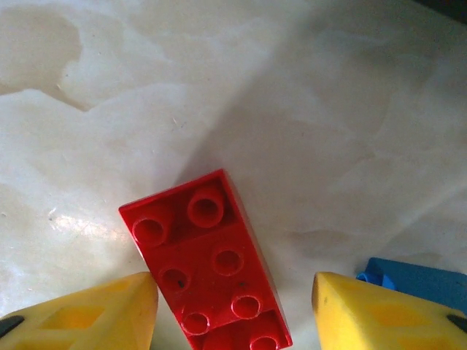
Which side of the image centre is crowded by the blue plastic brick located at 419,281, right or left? right
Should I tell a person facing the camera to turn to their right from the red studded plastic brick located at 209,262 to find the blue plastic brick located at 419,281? no
